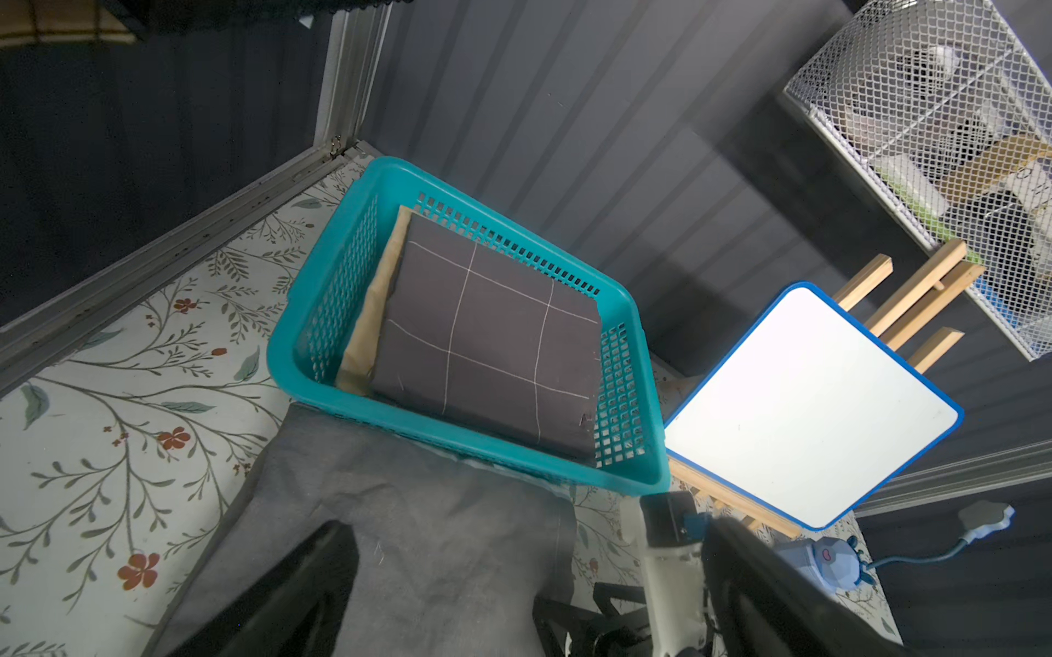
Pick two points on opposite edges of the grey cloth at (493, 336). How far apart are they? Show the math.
Real span ≈ 23.7 cm
Edge pixels: (387, 302), (600, 371)
Apparent span = √((600 − 387)² + (371 − 302)²) = 224 px
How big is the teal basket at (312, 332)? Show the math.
Real span ≈ 35.4 cm
Edge pixels: (305, 262), (658, 405)
Apparent span = √((658 − 305)² + (405 − 262)²) = 381 px
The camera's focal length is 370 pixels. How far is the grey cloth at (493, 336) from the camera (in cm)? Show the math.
Depth = focal length × real span ÷ apparent span = 370 × 23.7 ÷ 224 = 39.1 cm
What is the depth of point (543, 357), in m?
0.401
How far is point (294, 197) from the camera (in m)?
0.426
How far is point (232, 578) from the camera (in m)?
0.219
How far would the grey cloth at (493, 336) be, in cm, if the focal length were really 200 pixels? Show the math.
Depth = focal length × real span ÷ apparent span = 200 × 23.7 ÷ 224 = 21.2 cm
